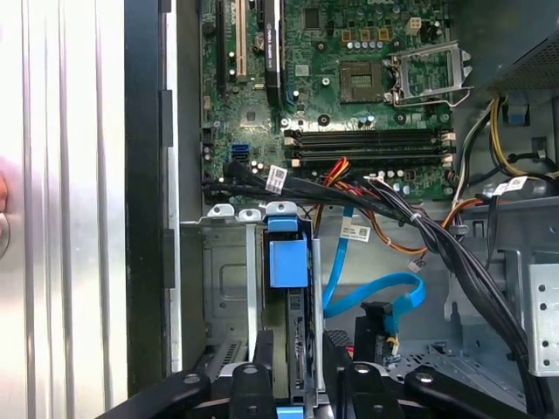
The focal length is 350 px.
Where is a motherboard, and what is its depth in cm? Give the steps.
Position in the image: (301, 74)
Edge pixels: (202, 100), (446, 100)
Size in the image = 446 - 202 = 244 px
True size: about 23.6 cm
Distance from the camera = focal length * true size / size in the image = 350 * 23.6 / 244 = 33.9 cm
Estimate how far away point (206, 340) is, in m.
0.344
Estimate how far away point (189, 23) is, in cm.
30.7
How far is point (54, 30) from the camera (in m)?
0.367
